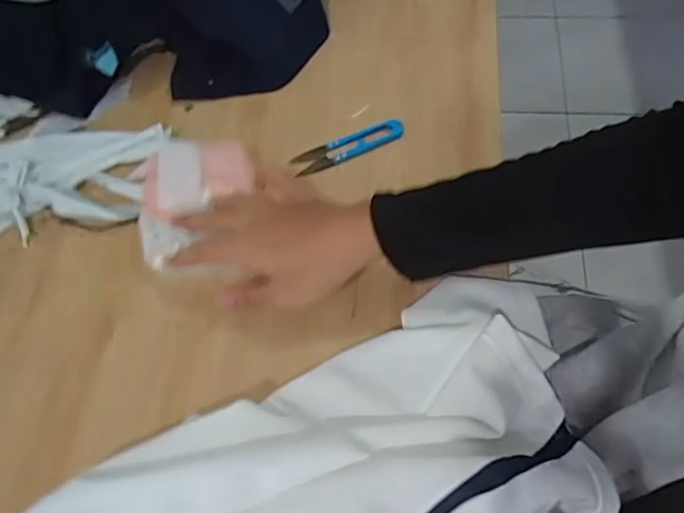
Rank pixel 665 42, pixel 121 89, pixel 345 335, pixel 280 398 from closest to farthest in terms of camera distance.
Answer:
pixel 280 398, pixel 345 335, pixel 121 89, pixel 665 42

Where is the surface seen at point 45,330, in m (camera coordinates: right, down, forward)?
(-0.270, 0.068, 0.518)

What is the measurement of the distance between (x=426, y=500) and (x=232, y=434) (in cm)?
14.4

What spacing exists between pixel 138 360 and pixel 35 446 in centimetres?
10.3

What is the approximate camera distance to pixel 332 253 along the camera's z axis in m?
0.426

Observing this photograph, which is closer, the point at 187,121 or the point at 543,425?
the point at 543,425

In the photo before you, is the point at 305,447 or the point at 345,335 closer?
the point at 305,447

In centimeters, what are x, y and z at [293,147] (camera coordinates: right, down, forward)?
(-5.0, -11.3, 58.4)

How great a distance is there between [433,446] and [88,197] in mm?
424

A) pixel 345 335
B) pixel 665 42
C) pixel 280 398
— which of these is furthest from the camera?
pixel 665 42

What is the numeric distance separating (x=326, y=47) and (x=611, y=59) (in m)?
1.530

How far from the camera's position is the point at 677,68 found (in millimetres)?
1784

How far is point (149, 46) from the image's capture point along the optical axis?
657mm

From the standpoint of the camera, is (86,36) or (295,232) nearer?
(295,232)

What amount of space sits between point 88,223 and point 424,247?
1.150ft

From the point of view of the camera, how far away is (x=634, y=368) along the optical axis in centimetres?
44.1

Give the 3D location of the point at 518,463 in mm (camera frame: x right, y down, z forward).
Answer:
(115, 134, 359)

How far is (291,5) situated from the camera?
0.647 m

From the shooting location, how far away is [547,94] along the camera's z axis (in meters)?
1.823

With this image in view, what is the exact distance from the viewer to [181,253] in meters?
0.491

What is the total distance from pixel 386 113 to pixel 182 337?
0.309m

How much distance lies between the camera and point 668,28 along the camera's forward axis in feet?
5.983

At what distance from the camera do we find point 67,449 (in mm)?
460
